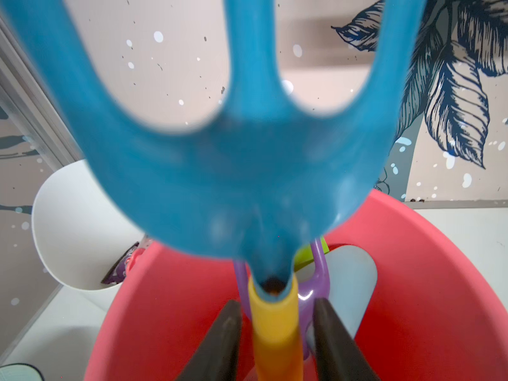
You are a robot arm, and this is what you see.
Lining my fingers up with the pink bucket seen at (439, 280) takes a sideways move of 9.7 centimeters to the right.
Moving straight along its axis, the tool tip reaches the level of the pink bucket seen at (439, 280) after 2.9 centimeters.
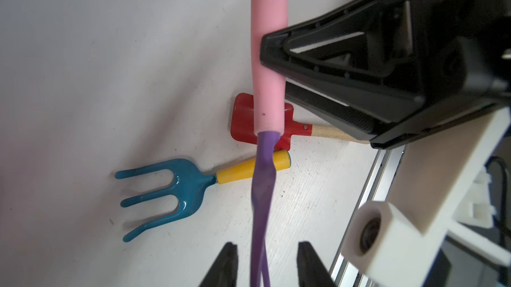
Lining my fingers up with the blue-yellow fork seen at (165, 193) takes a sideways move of 13.2 centimeters to the left.
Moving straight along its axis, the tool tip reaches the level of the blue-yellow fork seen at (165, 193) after 12.7 centimeters.
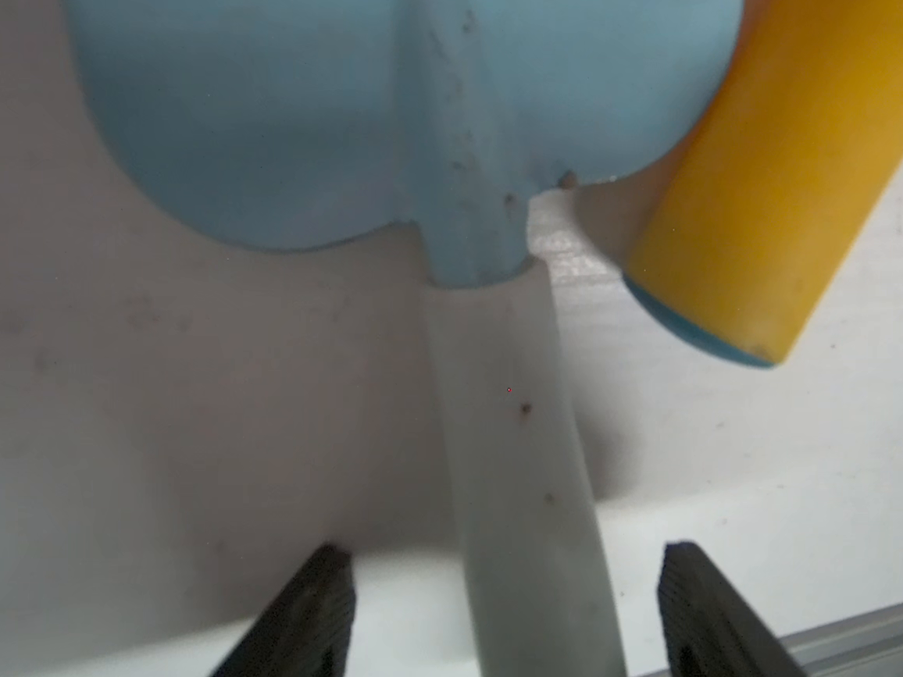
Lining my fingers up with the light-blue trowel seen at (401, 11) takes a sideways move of 1.3 centimeters to the left.
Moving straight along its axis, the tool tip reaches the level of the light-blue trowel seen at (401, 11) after 0.7 centimeters.
